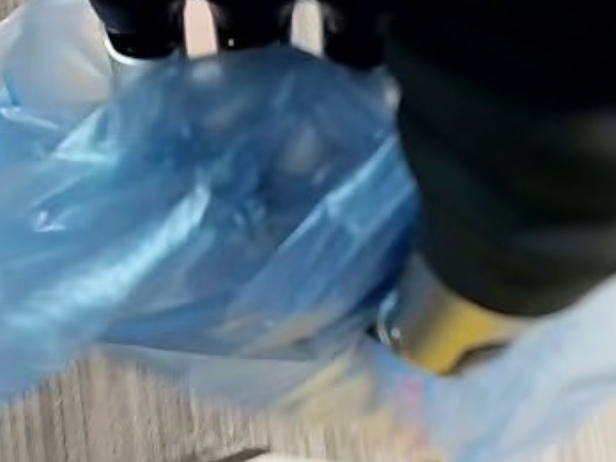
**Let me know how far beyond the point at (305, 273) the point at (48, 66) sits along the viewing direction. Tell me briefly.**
Depth difference is 0.9 inches.

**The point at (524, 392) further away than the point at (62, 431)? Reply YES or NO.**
NO

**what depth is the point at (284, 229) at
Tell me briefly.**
4.7 inches, roughly.

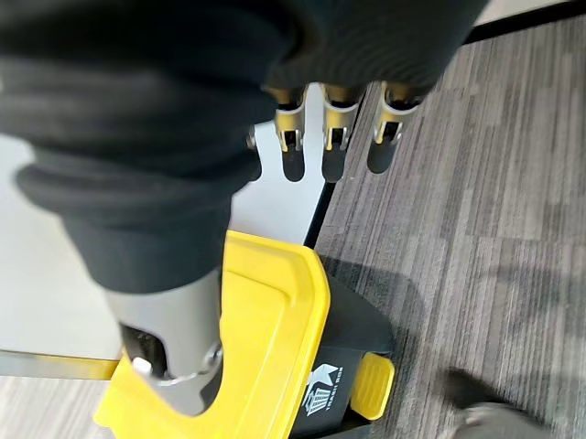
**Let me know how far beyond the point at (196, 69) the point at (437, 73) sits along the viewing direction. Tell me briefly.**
Depth difference is 1.4 inches.

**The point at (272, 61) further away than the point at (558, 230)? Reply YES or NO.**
NO

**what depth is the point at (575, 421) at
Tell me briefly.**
17.9 inches, roughly.

